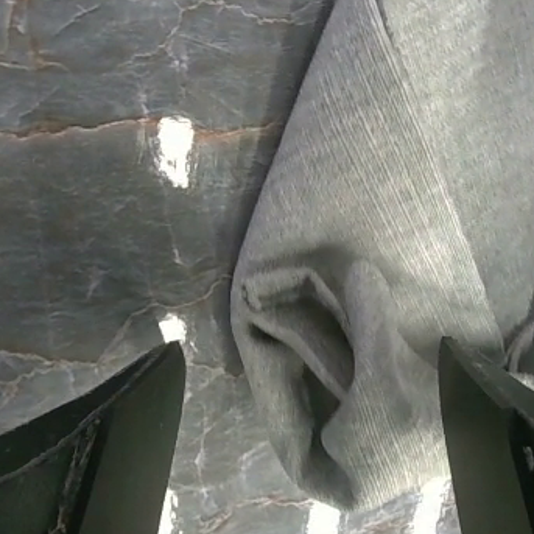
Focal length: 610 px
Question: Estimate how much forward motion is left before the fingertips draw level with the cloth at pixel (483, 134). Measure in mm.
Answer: approx. 77 mm

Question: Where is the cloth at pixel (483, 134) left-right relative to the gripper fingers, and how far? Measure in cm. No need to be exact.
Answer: right: 5 cm

